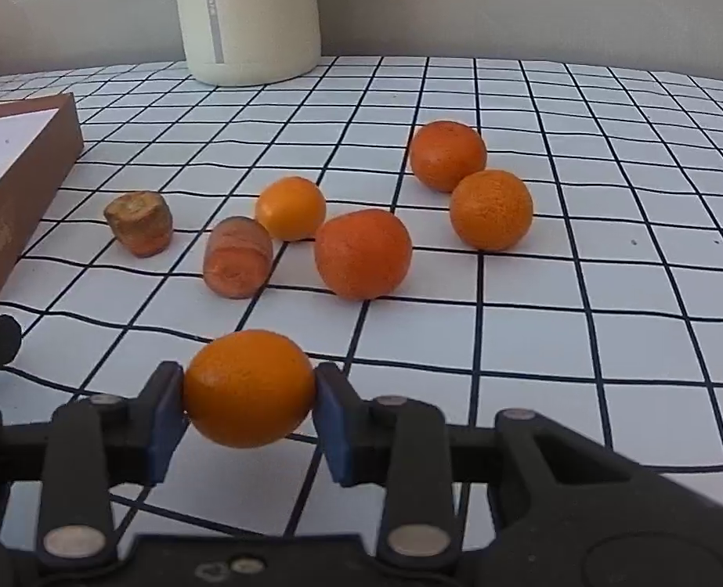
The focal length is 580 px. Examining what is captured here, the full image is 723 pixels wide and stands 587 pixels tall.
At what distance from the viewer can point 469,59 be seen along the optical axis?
0.544 m

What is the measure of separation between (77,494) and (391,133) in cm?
36.4

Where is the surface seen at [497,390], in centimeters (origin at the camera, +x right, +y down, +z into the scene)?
(4.8, 3.4, 20.1)

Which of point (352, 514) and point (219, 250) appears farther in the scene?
point (219, 250)

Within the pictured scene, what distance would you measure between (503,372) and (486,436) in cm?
11.5

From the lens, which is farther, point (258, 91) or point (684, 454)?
point (258, 91)

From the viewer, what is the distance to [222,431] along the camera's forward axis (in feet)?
0.419

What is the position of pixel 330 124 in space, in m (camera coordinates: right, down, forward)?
(-0.021, -0.123, 0.414)

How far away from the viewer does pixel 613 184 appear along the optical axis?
1.062ft

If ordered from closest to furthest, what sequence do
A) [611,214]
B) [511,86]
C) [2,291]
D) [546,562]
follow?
[546,562] → [2,291] → [611,214] → [511,86]

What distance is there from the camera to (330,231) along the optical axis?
23.4cm

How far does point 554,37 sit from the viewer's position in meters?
0.547

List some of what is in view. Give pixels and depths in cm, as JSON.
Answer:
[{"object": "checked worktop", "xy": [616, 254], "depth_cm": 26.5}, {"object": "orange", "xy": [250, 387], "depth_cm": 12.7}]

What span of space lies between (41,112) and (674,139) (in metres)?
0.474

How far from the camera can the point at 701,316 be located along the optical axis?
0.736 feet

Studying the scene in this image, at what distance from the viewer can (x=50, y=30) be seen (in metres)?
0.632

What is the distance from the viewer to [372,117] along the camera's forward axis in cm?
42.1

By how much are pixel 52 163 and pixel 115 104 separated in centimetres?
18.3
